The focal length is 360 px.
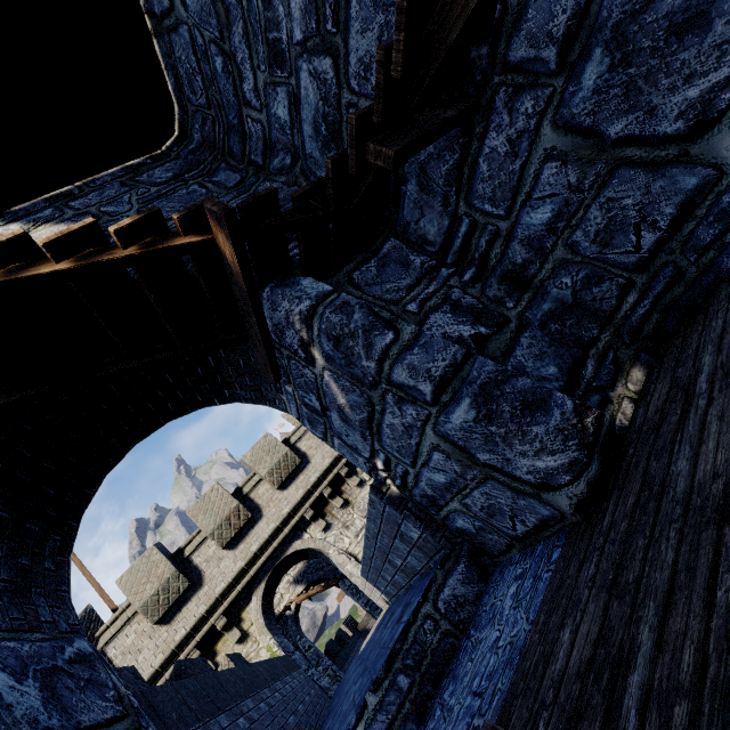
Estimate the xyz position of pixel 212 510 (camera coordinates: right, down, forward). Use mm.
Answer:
(-5215, 4980, 12500)

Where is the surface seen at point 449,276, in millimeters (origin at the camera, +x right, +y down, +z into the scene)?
(779, -811, 3348)

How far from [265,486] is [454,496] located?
11.7 metres

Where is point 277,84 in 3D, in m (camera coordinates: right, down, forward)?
(-0.84, -2.70, 3.52)

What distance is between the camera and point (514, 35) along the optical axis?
2.24m

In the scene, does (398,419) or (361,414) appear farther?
(361,414)

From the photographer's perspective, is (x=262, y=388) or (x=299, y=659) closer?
(x=262, y=388)

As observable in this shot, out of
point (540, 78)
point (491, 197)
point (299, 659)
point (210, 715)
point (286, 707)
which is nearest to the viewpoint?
point (540, 78)

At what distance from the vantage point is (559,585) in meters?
2.07

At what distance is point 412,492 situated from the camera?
3809 mm

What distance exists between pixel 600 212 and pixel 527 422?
1611mm

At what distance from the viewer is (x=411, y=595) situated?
4.77 m

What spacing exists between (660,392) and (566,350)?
72cm

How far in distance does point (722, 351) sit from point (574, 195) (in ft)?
4.59

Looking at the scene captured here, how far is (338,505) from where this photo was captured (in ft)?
44.2

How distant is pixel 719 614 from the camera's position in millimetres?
1024

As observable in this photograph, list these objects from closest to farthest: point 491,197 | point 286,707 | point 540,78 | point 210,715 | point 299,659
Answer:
point 540,78
point 491,197
point 210,715
point 286,707
point 299,659

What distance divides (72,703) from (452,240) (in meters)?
4.57

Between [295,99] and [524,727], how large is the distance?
4.76m

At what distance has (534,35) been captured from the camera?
2.19m

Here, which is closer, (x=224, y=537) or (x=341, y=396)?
(x=341, y=396)

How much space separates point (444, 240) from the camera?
3.40 metres

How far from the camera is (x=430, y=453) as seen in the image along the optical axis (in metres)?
2.98
